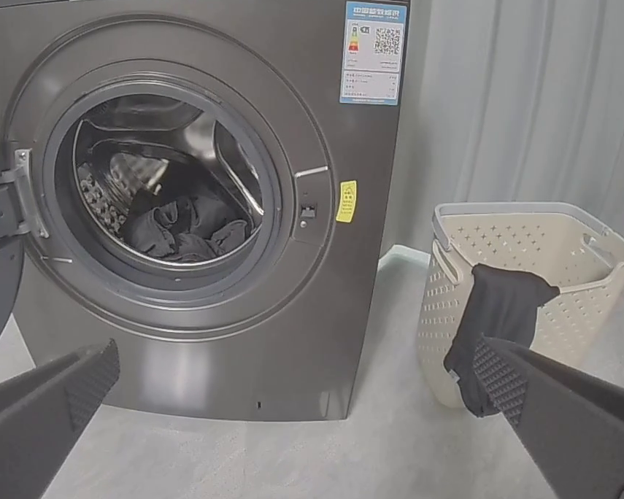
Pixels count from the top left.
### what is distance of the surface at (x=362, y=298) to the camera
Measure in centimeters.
Approx. 55.0 cm

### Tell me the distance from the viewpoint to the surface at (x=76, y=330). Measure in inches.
Approx. 22.4 in

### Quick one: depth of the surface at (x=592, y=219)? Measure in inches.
Approx. 28.8 in

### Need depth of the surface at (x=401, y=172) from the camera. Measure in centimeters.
Approx. 106.5 cm

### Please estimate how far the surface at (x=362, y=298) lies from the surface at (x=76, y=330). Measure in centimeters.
Approx. 45.6 cm

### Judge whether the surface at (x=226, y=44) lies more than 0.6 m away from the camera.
No

